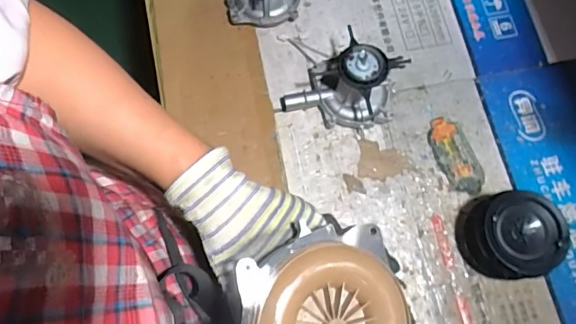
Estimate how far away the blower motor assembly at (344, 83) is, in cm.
63.4
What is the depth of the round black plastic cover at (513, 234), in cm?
58.0
